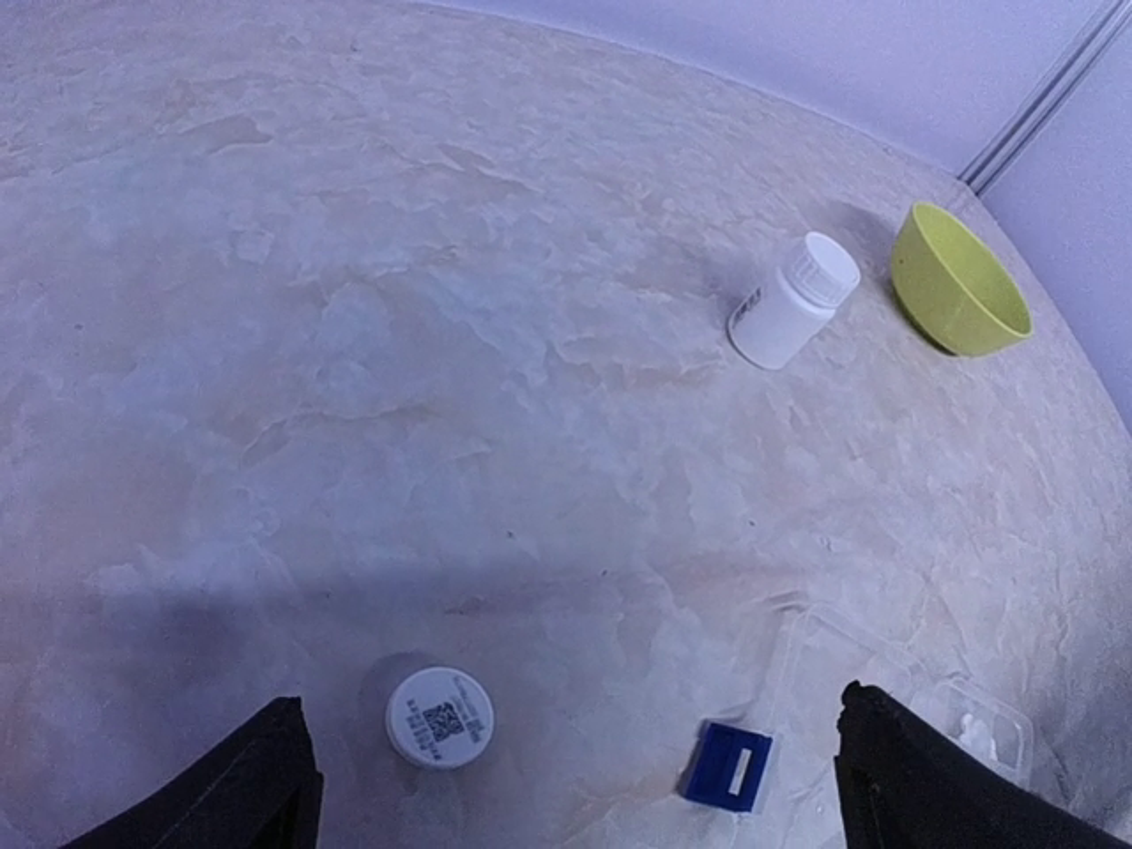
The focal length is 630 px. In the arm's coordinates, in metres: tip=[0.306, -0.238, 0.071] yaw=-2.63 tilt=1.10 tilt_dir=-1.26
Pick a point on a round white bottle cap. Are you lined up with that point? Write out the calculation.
Round white bottle cap: at (437, 715)
Where the gripper would land, going straight down: (483, 760)
Error right in the picture ≈ -0.014 m
Error up in the picture ≈ 0.009 m
Picture right, in the arm's axes = (cos(yaw), sin(yaw)) = (cos(-2.63), sin(-2.63)) = (-0.872, -0.490)
Picture up, in the arm's axes = (-sin(yaw), cos(yaw)) = (0.490, -0.872)
Move = error right · picture right + error up · picture up = -0.014 · (-0.872, -0.490) + 0.009 · (0.490, -0.872) = (0.017, -0.001) m
Target = tip + move = (0.306, -0.238) + (0.017, -0.001) = (0.323, -0.239) m
Length of the move = √(0.017² + (-0.001)²) = 0.017 m
Lined up (within 0.02 m)? 0.017 < 0.02, so yes
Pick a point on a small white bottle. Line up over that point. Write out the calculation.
Small white bottle: at (784, 313)
Where the gripper would land, going straight down: (483, 760)
Error right in the picture ≈ 0.105 m
Error up in the picture ≈ 0.161 m
Picture right, in the arm's axes = (cos(yaw), sin(yaw)) = (cos(-2.63), sin(-2.63)) = (-0.872, -0.490)
Picture up, in the arm's axes = (-sin(yaw), cos(yaw)) = (0.490, -0.872)
Move = error right · picture right + error up · picture up = 0.105 · (-0.872, -0.490) + 0.161 · (0.490, -0.872) = (-0.013, -0.192) m
Target = tip + move = (0.306, -0.238) + (-0.013, -0.192) = (0.293, -0.430) m
Length of the move = √((-0.013)² + (-0.192)²) = 0.192 m
Already lined up (within 0.02 m)? 0.192 ≥ 0.02, so no
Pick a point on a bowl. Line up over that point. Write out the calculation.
Bowl: at (957, 292)
Where the gripper would land, going straight down: (483, 760)
Error right in the picture ≈ 0.239 m
Error up in the picture ≈ 0.217 m
Picture right, in the arm's axes = (cos(yaw), sin(yaw)) = (cos(-2.63), sin(-2.63)) = (-0.872, -0.490)
Picture up, in the arm's axes = (-sin(yaw), cos(yaw)) = (0.490, -0.872)
Move = error right · picture right + error up · picture up = 0.239 · (-0.872, -0.490) + 0.217 · (0.490, -0.872) = (-0.102, -0.306) m
Target = tip + move = (0.306, -0.238) + (-0.102, -0.306) = (0.204, -0.544) m
Length of the move = √((-0.102)² + (-0.306)²) = 0.323 m
Already lined up (within 0.02 m)? 0.323 ≥ 0.02, so no
